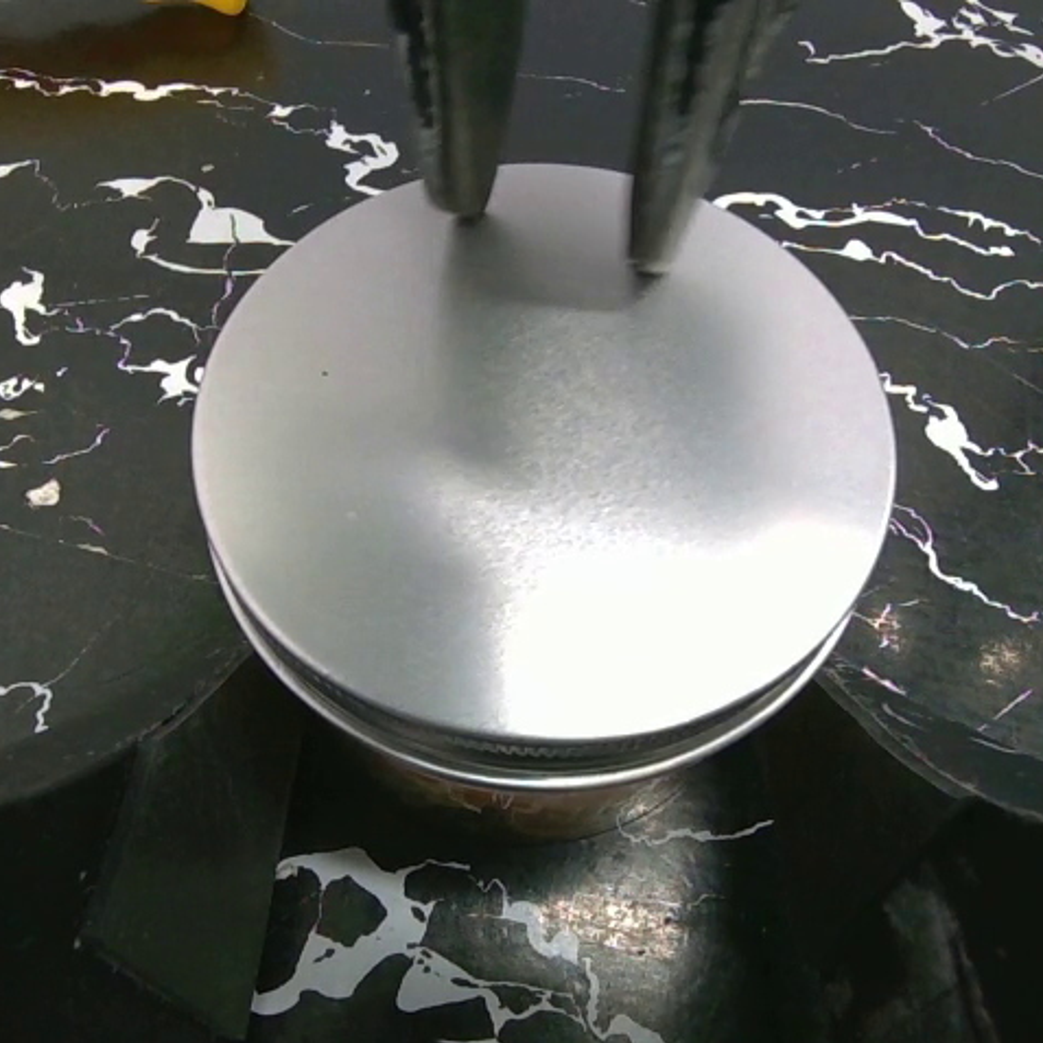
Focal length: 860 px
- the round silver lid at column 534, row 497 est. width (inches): 3.1
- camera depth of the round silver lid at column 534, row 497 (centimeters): 9.3
